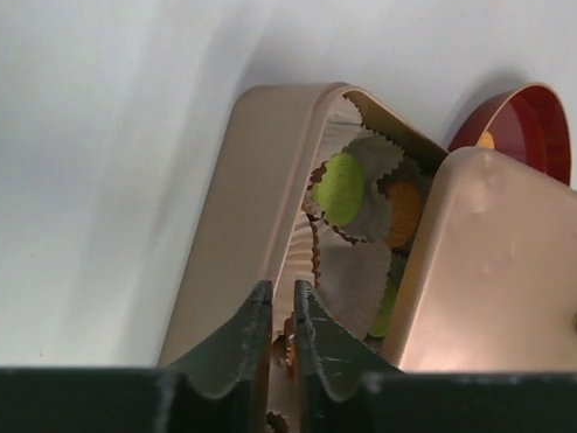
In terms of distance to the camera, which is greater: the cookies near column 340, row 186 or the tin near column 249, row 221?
cookies
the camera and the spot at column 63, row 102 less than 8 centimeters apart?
Nope
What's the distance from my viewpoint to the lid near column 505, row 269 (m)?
0.240
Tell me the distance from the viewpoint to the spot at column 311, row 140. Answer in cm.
18.2
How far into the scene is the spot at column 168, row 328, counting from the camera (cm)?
21.5
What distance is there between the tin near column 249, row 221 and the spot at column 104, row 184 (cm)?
6.0
